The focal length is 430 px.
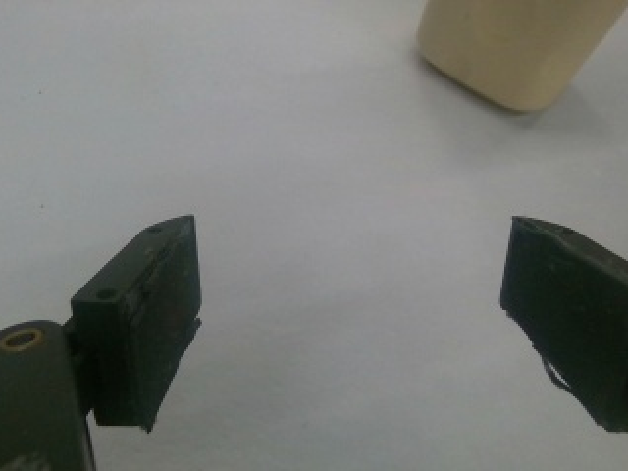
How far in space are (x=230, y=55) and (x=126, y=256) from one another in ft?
0.570

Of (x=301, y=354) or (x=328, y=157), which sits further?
(x=328, y=157)

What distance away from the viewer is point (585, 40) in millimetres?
187

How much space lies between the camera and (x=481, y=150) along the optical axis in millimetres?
210

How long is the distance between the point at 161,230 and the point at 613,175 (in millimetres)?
224

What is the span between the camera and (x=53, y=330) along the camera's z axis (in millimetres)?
65

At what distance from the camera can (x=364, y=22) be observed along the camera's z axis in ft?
0.849

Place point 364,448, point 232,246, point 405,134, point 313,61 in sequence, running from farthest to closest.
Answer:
point 313,61 > point 405,134 > point 232,246 > point 364,448

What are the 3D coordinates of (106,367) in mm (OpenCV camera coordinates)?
(-32, 21, 66)

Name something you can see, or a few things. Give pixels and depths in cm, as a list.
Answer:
- cup (523, 48): 19.7 cm

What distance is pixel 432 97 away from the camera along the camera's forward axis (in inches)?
8.97

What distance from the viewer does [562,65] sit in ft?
0.649

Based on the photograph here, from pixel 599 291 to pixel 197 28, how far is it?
229mm

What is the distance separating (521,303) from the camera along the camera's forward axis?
0.091m

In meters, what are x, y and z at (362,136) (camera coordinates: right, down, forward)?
(0.023, -0.047, 0.203)

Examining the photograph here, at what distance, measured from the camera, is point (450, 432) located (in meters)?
0.134

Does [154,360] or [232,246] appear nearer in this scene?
[154,360]

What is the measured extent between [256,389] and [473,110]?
180mm
